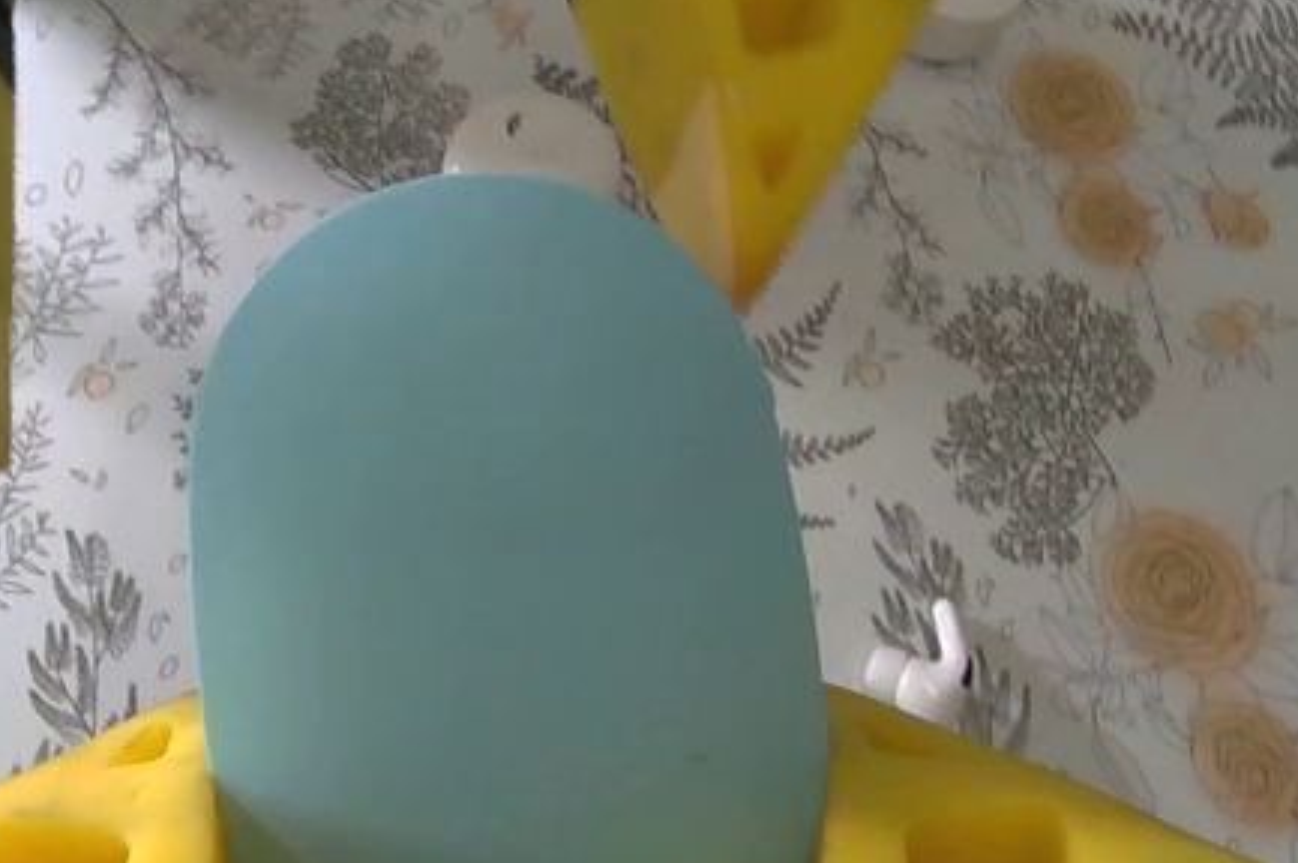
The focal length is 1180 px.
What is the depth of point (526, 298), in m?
0.078
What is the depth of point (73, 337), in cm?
31.0
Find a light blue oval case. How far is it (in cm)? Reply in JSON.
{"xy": [514, 690], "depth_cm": 7.2}
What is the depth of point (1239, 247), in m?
0.336
